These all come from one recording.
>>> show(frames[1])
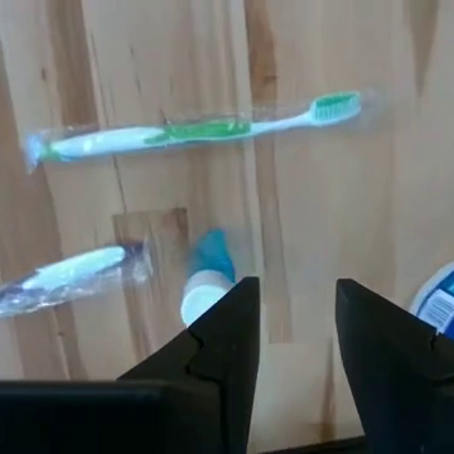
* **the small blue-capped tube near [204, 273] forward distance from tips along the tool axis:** 74 mm.
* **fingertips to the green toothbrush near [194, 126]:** 166 mm.
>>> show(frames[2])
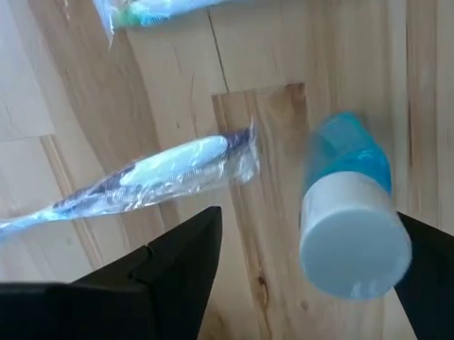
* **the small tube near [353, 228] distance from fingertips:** 49 mm.
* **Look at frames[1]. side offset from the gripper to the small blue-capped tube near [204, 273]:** 36 mm left.
